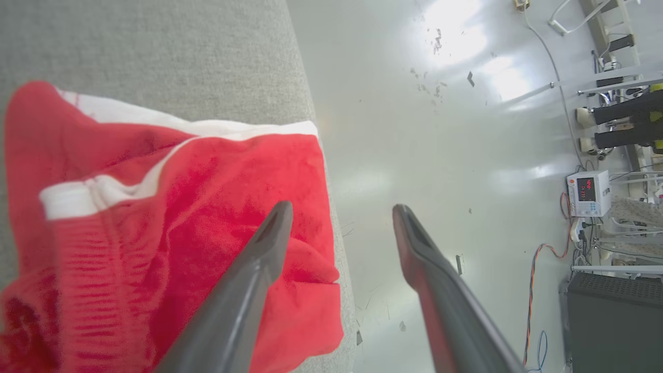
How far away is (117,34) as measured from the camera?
132 mm

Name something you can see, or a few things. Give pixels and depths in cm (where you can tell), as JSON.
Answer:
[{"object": "glossy floor", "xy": [440, 130]}, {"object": "garment", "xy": [170, 206]}, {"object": "grey cushion", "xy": [155, 47], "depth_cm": 14.2}]

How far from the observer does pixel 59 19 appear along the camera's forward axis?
12.0 centimetres

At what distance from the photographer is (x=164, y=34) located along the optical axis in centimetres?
14.8

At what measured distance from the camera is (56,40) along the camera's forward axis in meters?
0.118
